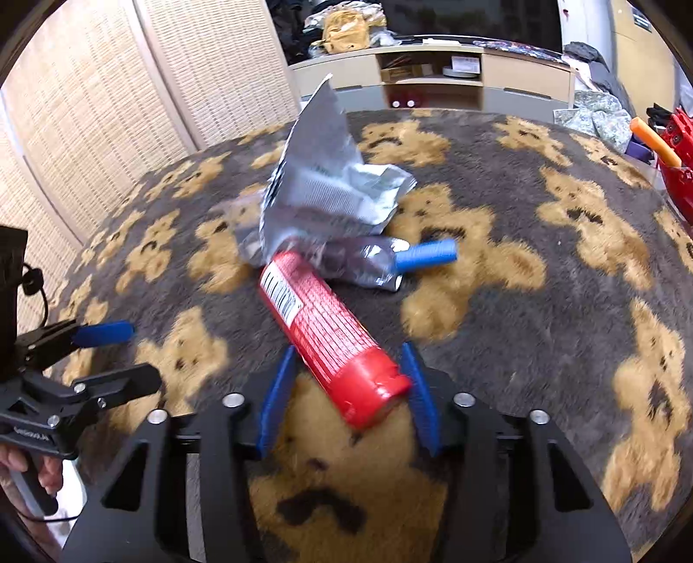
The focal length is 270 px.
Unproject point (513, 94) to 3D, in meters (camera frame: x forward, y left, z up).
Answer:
(0.830, -0.792, 0.904)

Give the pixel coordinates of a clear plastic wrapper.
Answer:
[364, 260]

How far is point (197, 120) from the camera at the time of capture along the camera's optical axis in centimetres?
57.5

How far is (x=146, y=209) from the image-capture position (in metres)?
0.34

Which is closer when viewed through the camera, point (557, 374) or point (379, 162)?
point (557, 374)

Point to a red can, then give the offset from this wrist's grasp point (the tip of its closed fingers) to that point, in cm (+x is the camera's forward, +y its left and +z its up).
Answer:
(329, 334), offset (-2.4, 0.8, 1.7)

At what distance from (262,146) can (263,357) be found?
33.4cm

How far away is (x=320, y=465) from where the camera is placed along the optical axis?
96 mm

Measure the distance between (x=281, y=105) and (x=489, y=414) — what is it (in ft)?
3.54

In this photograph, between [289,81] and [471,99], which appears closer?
[289,81]

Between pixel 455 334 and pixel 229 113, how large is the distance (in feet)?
2.91

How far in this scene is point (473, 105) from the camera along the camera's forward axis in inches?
40.98

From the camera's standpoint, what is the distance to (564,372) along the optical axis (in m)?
0.09

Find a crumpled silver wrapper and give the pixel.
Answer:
(329,182)

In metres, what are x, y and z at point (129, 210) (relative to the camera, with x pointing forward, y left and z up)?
(0.391, 0.438, 0.151)

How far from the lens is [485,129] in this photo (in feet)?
0.81

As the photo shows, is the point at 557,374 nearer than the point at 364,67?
Yes

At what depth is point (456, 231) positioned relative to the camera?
0.520ft

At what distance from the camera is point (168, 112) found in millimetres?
491

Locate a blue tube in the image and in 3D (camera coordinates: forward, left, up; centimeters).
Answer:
(427, 253), at (13.3, -4.2, 1.6)

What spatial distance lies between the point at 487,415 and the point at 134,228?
46.6 centimetres

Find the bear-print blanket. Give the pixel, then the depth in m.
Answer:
(542, 303), 0.115 m
